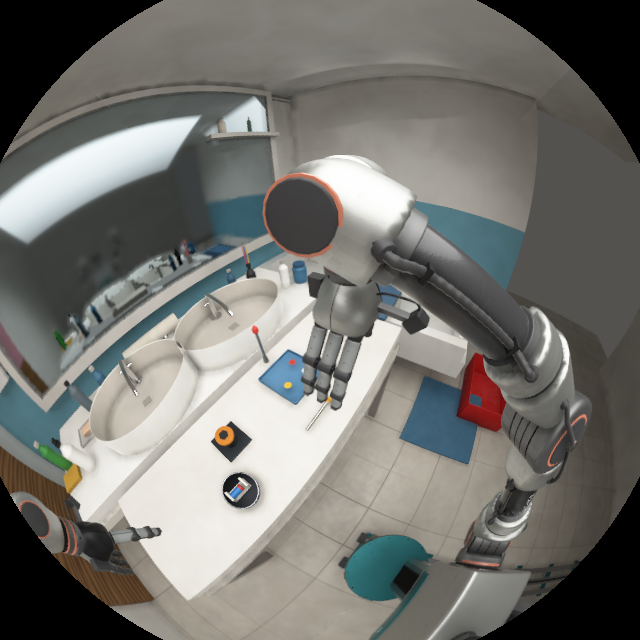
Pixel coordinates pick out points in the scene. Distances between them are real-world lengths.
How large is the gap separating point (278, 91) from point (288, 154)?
2.539 ft

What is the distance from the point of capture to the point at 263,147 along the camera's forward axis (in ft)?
4.941

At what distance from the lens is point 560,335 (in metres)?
0.103

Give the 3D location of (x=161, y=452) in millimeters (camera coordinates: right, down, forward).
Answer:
(-624, 522, 566)

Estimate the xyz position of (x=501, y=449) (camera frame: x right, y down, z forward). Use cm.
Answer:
(143.1, 102.1, 103.5)

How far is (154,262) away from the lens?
1.170 metres

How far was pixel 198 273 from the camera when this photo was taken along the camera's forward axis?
150.0cm

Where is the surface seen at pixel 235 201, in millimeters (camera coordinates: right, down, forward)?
(-728, -1021, 1556)

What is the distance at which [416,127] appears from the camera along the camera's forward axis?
1141 millimetres

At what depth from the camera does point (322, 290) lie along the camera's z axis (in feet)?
0.793

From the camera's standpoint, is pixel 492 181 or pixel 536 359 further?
pixel 492 181

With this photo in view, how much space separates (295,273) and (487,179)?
5.671 ft

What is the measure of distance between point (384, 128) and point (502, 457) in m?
2.887

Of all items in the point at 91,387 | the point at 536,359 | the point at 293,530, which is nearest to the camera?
the point at 536,359

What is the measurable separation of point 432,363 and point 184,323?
156.1 cm

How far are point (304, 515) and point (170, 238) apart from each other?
6.829 feet

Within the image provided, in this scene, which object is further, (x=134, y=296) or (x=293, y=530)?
(x=134, y=296)

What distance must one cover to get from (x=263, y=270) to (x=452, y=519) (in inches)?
88.38

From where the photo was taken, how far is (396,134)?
1274mm

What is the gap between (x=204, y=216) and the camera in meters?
1.380

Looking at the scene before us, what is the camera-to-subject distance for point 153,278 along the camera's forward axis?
47.33 inches

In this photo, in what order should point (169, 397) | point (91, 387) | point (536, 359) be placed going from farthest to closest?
point (91, 387) > point (169, 397) > point (536, 359)

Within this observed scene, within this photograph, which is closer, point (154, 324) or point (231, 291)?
point (231, 291)
